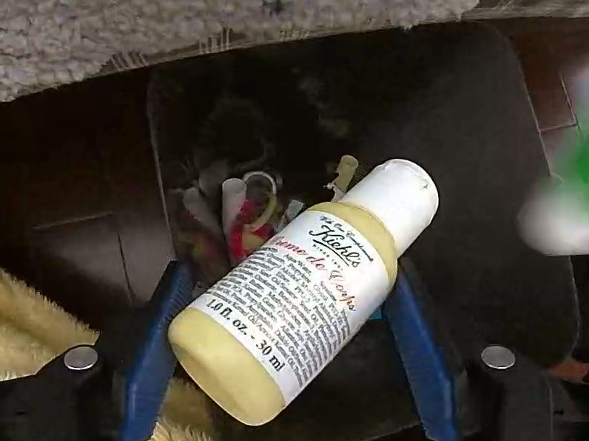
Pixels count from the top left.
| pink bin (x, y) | not visible |
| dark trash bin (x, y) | 499,94 |
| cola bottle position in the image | no cola bottle in view |
